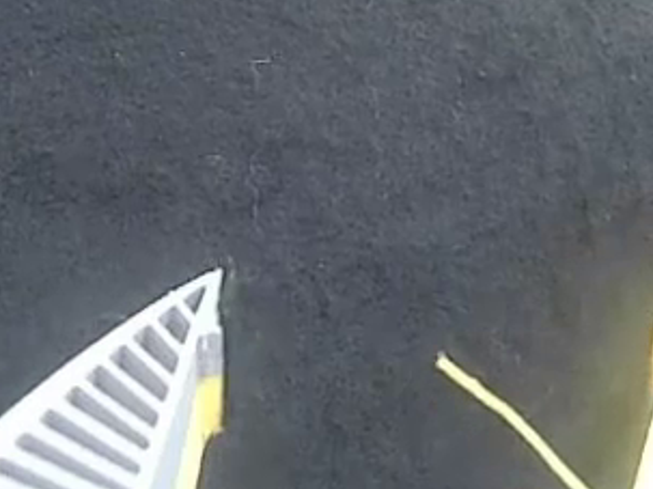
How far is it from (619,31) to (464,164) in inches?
3.17

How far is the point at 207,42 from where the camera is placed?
248 mm

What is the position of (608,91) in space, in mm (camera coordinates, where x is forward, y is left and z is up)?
(289, -85, 46)

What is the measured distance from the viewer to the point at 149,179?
0.754 ft

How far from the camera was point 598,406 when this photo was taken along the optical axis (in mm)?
249

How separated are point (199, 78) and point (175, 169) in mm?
26

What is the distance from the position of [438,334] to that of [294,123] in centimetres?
6.4

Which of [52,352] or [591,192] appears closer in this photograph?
[52,352]

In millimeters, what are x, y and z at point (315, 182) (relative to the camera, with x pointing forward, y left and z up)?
(244, 3, 16)

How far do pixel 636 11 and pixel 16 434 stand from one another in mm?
258

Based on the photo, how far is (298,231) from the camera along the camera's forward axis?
0.238 meters

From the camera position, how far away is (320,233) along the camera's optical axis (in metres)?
0.239

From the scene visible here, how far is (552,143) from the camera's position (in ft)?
0.900

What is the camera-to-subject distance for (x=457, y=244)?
0.252 meters

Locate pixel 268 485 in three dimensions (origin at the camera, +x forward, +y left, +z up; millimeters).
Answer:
(214, 12, -51)

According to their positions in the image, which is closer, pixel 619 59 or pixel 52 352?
pixel 52 352

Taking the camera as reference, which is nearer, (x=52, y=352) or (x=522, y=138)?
(x=52, y=352)

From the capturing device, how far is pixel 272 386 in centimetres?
22.2

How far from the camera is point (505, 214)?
260 millimetres

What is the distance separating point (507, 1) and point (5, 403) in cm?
18.0

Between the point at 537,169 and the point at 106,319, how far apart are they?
0.409ft
